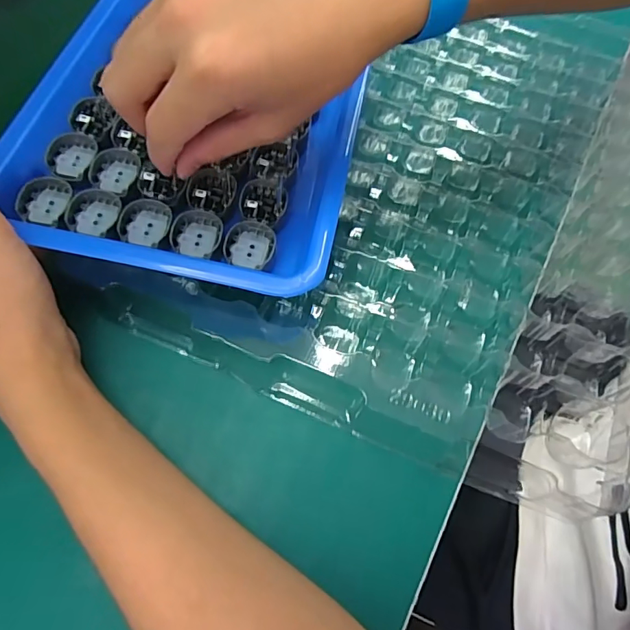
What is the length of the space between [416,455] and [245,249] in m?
0.14

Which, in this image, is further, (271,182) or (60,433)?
(271,182)

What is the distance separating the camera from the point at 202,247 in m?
0.24

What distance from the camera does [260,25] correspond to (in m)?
0.17

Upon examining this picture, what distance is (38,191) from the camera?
244 millimetres

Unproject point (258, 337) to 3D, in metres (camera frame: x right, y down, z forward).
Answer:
(-0.031, 0.012, 0.258)

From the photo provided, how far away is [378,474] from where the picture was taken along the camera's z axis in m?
0.23

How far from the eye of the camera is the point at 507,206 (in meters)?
0.31

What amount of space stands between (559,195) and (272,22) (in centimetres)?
22.9

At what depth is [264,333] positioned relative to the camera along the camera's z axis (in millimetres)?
258

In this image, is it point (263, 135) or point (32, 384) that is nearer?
point (32, 384)

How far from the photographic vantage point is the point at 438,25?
8.14 inches

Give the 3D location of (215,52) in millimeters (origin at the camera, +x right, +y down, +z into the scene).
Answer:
(-36, -94, 169)

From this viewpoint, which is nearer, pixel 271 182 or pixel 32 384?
pixel 32 384

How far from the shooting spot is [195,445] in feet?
0.75

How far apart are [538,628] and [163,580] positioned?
0.29m

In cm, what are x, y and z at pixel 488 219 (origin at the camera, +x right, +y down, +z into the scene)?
(11.2, -6.1, 30.3)

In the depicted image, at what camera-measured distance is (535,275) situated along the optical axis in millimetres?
282

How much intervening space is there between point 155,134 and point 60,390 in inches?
4.52

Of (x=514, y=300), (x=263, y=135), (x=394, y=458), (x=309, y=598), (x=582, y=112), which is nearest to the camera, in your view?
(x=309, y=598)

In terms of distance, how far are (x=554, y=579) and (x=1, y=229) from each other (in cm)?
39.2

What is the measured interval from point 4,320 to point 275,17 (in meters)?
0.16

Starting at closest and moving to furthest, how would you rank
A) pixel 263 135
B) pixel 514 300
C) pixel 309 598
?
pixel 309 598, pixel 263 135, pixel 514 300
